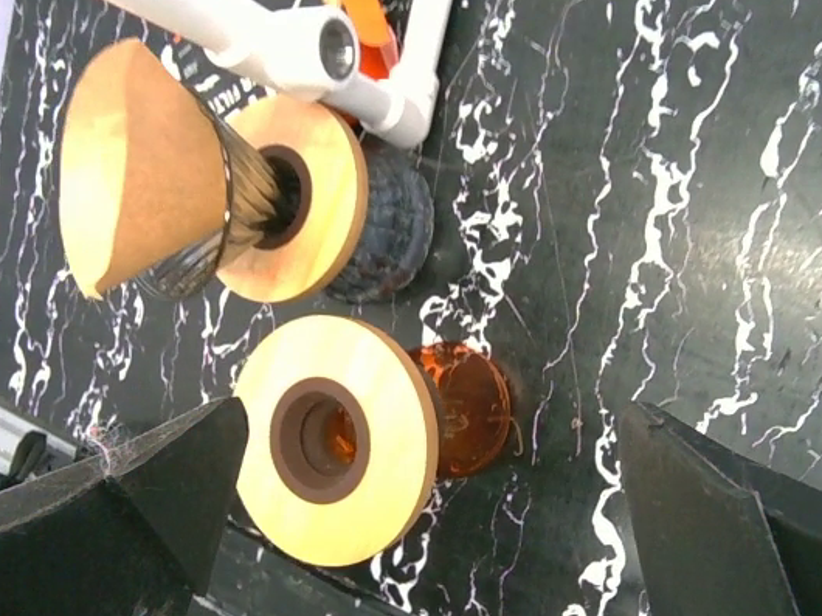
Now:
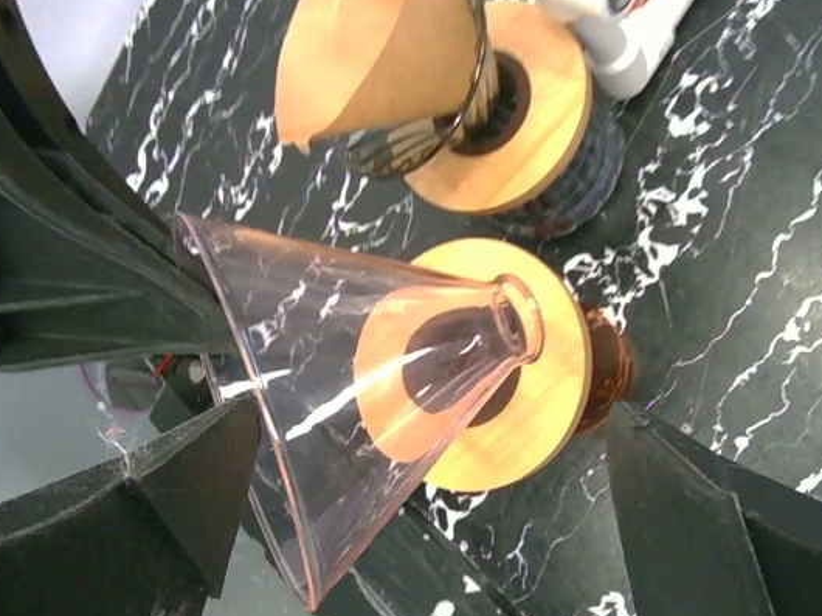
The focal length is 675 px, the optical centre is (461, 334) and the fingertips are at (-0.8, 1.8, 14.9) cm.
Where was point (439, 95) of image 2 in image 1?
[213, 204]
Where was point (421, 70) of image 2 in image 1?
[179, 189]
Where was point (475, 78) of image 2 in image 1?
[229, 178]
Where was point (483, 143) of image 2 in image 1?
[285, 231]
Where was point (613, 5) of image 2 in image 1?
[336, 74]
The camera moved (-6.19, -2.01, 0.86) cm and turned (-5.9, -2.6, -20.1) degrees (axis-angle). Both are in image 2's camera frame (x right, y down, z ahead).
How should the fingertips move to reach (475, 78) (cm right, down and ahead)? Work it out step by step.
In image 1: (229, 178)
Lens distortion: small
With the camera's turn undone = (229, 178) rotated by (5.9, 2.6, 20.1) degrees = (336, 39)
Shift in x = 336 - 475 = -139 px
Pixels from centre = 336 - 461 = -125 px
Depth = (focal length * move right - pixels from centre * move ahead) / shift = (675 * (-6.19) - (-125) * 0.86) / (-139) = (-4178.25 - (-107.5)) / (-139) = -4070.75 / (-139) = 29.3 cm
Right of the camera = (x - centre x) * depth / focal length = (475 - 461) * 29.3 / 675 = 0.6 cm
Down from the camera = (y - centre y) * depth / focal length = (78 - 334) * 29.3 / 675 = -11.1 cm
Offset = (right, down, depth) - fingertips = (0.6, -11.1, 29.3) - (-0.8, 1.8, 14.9) = (1.4, -12.9, 14.4) cm
Between the fingers? no
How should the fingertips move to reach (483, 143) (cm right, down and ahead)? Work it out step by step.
In image 1: (285, 231)
Lens distortion: small
With the camera's turn undone = (285, 231) rotated by (5.9, 2.6, 20.1) degrees = (372, 111)
Shift in x = 372 - 483 = -111 px
Pixels from centre = 372 - 461 = -89 px
Depth = (focal length * move right - pixels from centre * move ahead) / shift = (675 * (-6.19) - (-89) * 0.86) / (-111) = (-4178.25 - (-76.54)) / (-111) = -4101.71 / (-111) = 37.0 cm
Right of the camera = (x - centre x) * depth / focal length = (483 - 461) * 37.0 / 675 = 1.2 cm
Down from the camera = (y - centre y) * depth / focal length = (143 - 334) * 37.0 / 675 = -10.5 cm
Offset = (right, down, depth) - fingertips = (1.2, -10.5, 37.0) - (-0.8, 1.8, 14.9) = (2.0, -12.3, 22.1) cm
Between the fingers? no
